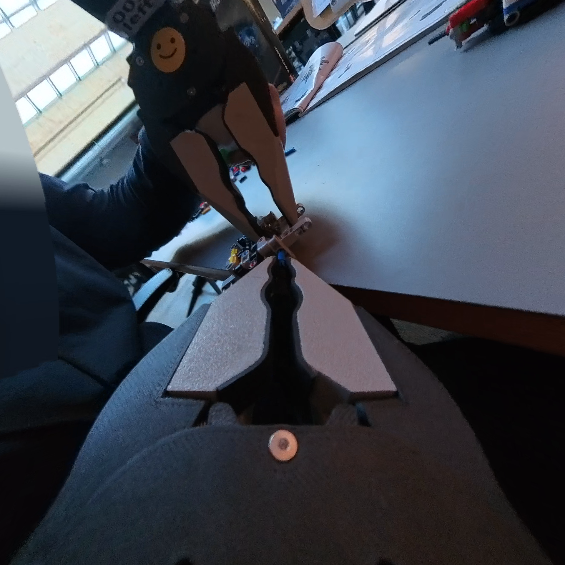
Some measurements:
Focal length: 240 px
In the depth comparison of the spot at pixel (367, 121) and the spot at pixel (105, 227), the closer one is the spot at pixel (367, 121).
The spot at pixel (320, 494) appears at a camera distance of 4.3 cm.
From the viewpoint of this photo, the spot at pixel (310, 64) is 48.9 cm away.
The camera is separated from the spot at pixel (213, 129) by 18.8 cm.
A straight line from the spot at pixel (360, 76) to the spot at pixel (310, 64) would be 23.0 cm long.
